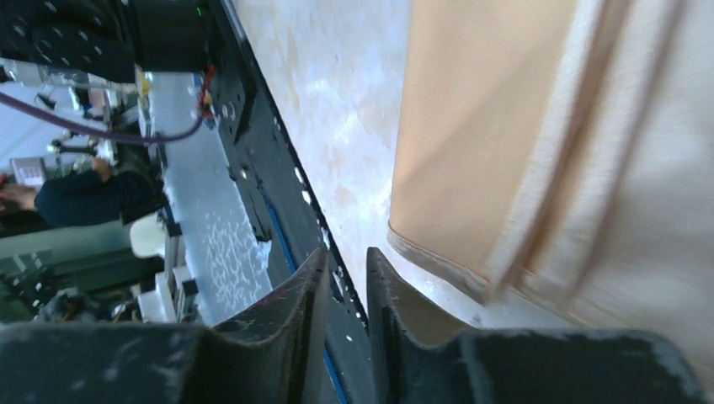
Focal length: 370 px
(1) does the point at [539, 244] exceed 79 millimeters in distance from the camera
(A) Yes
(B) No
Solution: (A)
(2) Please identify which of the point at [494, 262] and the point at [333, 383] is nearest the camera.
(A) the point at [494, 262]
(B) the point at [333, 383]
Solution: (A)
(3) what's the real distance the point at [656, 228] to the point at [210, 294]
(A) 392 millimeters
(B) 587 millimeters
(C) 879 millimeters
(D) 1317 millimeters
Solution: (B)
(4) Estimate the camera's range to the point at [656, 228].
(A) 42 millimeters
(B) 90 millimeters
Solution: (B)
